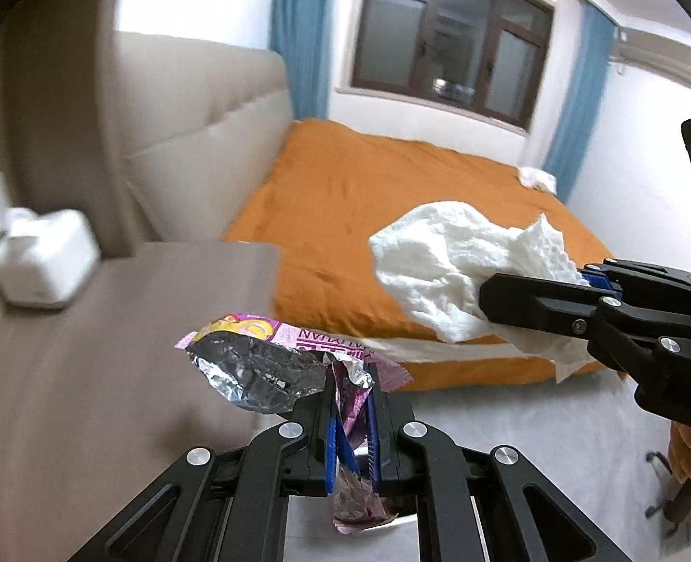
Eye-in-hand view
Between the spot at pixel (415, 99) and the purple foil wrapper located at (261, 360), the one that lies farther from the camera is the spot at pixel (415, 99).
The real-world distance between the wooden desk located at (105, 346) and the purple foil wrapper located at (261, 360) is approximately 22.8 centimeters.
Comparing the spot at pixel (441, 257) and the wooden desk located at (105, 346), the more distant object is the wooden desk located at (105, 346).
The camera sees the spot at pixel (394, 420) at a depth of 8.4 centimeters.
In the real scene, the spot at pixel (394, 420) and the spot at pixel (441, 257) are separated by 6.3 centimeters, point to point.
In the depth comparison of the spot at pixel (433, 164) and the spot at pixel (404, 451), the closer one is the spot at pixel (404, 451).
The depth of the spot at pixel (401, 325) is 73.6 centimeters.
